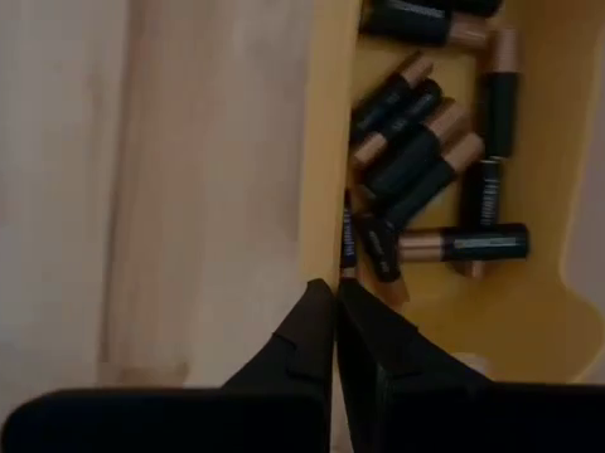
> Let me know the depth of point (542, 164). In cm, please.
I'd say 17.8 centimetres.
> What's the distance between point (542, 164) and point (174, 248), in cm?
Approximately 16.6 centimetres.
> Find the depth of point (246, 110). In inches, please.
Roughly 6.9 inches.
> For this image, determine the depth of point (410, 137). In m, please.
0.169 metres, roughly.
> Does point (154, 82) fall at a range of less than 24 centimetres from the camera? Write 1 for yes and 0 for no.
1
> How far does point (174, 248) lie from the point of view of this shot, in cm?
18.7 centimetres from the camera.
